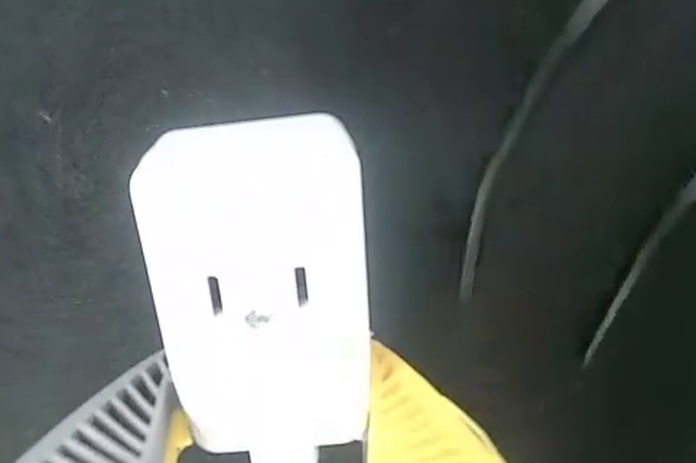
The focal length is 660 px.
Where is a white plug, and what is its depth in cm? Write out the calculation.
Pixel: (249, 208)
Edge pixels: (158, 312), (366, 288)
Size in pixels = √((366 − 158)² + (312 − 288)²) = 209 px
True size ≈ 3.4 cm
Distance = focal length × true size ÷ size in pixels = 660 × 3.4 ÷ 209 = 10.7 cm
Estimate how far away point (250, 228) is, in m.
0.10
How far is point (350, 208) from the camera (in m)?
0.10
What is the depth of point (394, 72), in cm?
17.7
